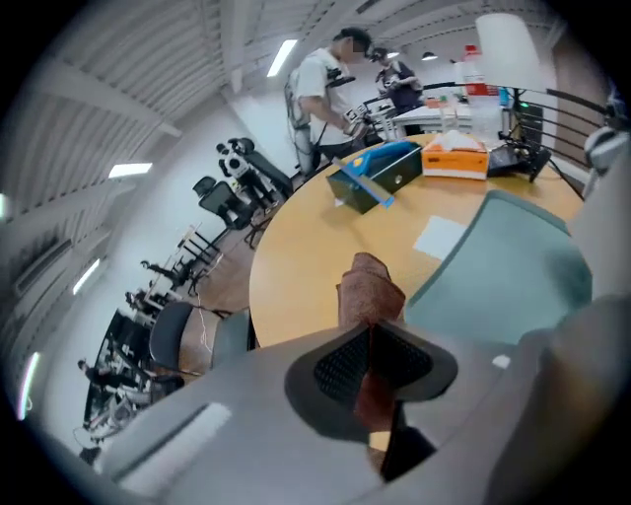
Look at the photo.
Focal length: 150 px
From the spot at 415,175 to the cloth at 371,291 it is 0.4 m.
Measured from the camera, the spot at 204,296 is 2.0 m away.
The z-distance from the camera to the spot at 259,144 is 2.8 m.
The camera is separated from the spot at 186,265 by 2.2 m.
